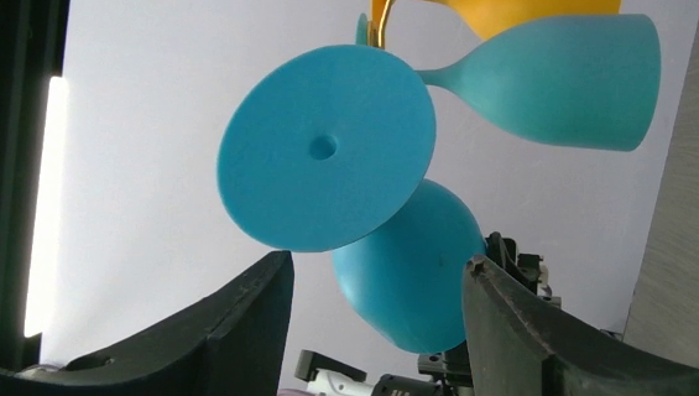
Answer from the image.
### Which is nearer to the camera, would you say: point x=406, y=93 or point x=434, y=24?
Point x=406, y=93 is closest.

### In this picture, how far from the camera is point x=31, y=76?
Estimated at 2157 millimetres.

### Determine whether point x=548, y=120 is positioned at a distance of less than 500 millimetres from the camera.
Yes

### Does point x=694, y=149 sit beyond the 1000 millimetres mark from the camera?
No

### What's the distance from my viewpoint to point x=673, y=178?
Looks like 626 millimetres.

